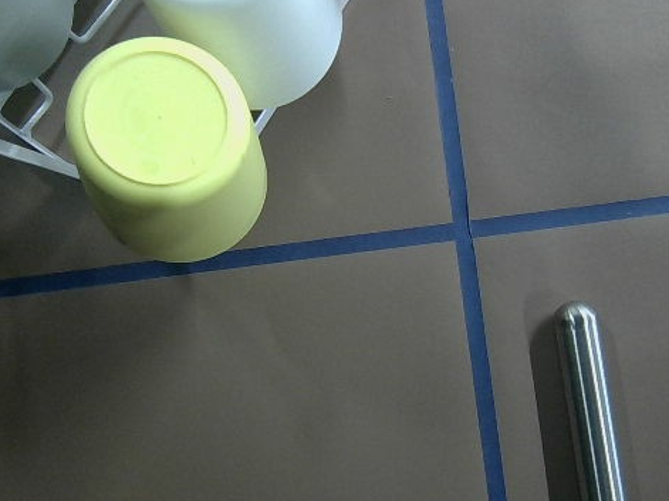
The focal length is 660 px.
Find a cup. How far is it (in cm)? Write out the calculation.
Position in the image: (164, 142)
Edge pixels: (81, 176), (252, 122)
Size in the image = sqrt((252 - 81)**2 + (176 - 122)**2) = 179 px
Real size ~ 5.6 cm
Distance from the camera = focal length * real size / size in the image = 660 * 5.6 / 179 = 20.6 cm
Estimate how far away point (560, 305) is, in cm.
36.4
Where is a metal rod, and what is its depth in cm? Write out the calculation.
Position in the image: (577, 322)
Edge pixels: (580, 459), (617, 453)
Size in the image = sqrt((617 - 580)**2 + (459 - 453)**2) = 37 px
Real size ~ 1.9 cm
Distance from the camera = focal length * real size / size in the image = 660 * 1.9 / 37 = 33.9 cm
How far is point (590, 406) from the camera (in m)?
0.345
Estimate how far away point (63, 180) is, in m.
0.365
